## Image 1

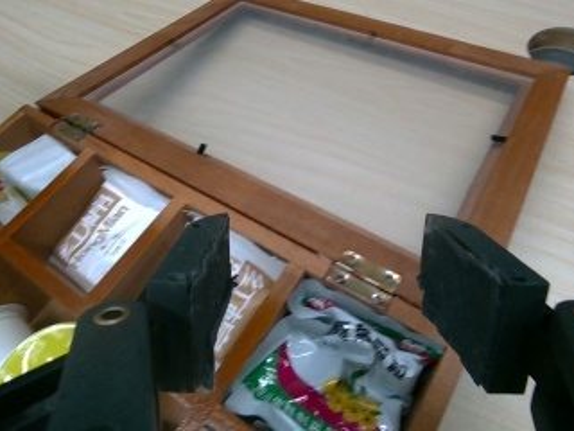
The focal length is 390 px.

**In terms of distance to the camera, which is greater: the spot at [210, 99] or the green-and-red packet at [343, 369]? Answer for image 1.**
The spot at [210, 99].

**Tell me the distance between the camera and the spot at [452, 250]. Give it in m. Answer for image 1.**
0.078 m.

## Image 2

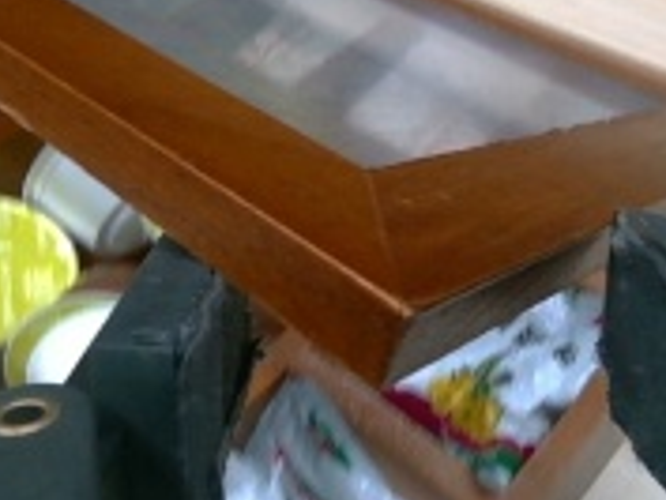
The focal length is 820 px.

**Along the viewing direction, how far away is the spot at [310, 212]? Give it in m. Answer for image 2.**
0.081 m.

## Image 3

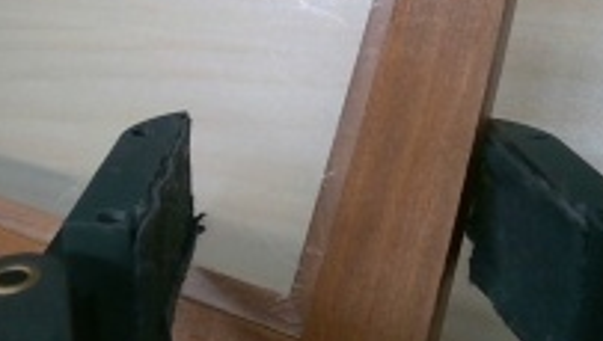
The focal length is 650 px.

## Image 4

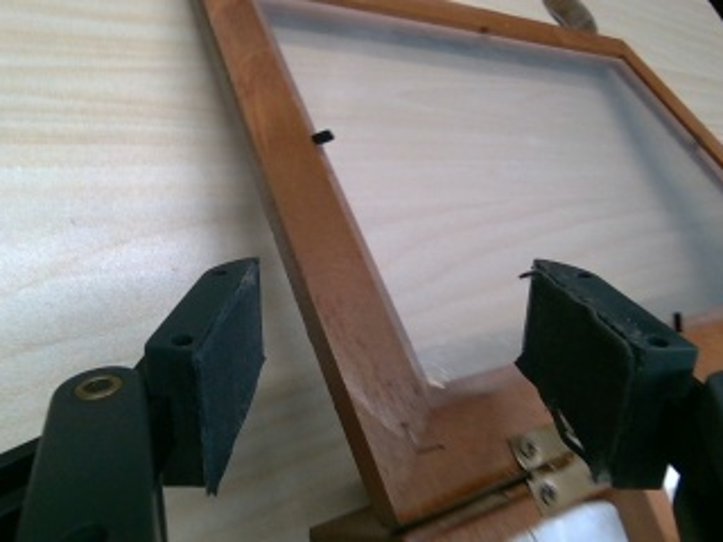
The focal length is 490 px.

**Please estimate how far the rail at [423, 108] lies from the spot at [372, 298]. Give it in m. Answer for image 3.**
0.026 m.

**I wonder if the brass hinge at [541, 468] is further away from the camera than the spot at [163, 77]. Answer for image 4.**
Nope.

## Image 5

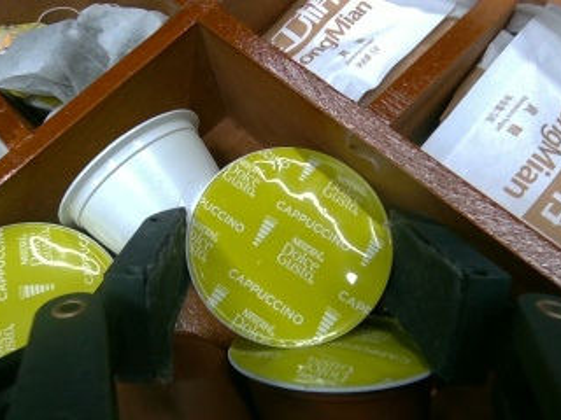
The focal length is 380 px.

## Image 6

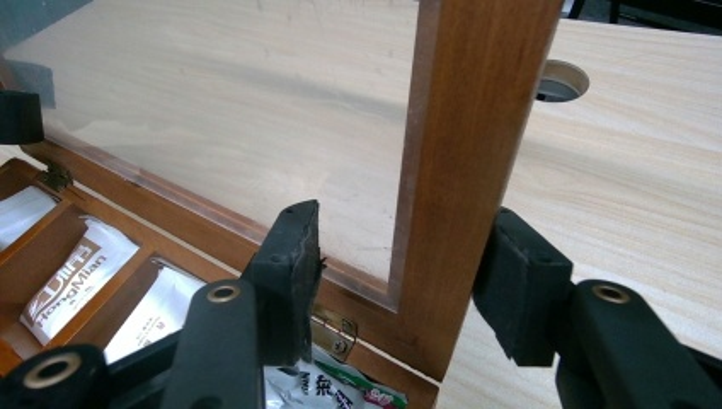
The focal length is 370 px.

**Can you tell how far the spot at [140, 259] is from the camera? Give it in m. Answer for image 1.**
0.165 m.

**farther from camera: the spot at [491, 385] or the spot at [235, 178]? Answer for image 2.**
The spot at [491, 385].

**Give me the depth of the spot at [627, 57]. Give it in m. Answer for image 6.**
0.268 m.

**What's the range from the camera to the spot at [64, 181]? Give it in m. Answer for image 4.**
0.133 m.

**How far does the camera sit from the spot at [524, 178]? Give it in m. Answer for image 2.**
0.114 m.

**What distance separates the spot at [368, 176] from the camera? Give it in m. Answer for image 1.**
0.230 m.

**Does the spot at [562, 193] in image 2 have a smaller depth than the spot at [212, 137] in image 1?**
Yep.

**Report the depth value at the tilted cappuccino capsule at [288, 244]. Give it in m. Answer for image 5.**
0.099 m.

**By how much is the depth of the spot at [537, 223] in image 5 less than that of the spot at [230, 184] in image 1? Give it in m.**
0.084 m.

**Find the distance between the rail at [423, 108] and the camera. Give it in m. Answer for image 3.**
0.089 m.

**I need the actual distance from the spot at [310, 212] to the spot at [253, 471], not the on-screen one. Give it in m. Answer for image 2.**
0.111 m.

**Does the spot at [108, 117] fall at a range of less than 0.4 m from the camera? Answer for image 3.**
Yep.

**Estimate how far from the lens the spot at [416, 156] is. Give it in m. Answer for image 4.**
0.199 m.

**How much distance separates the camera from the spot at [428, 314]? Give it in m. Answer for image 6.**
0.090 m.

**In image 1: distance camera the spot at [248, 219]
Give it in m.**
0.166 m.

